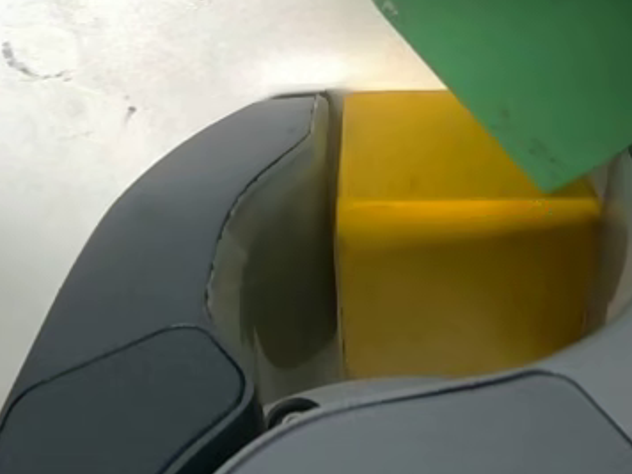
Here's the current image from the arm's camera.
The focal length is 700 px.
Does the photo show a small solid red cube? no
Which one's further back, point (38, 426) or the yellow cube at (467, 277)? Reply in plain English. The yellow cube at (467, 277) is the more distant one.
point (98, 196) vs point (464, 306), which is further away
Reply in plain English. Point (98, 196) is deeper.
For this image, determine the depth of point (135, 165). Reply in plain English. About 150 mm.
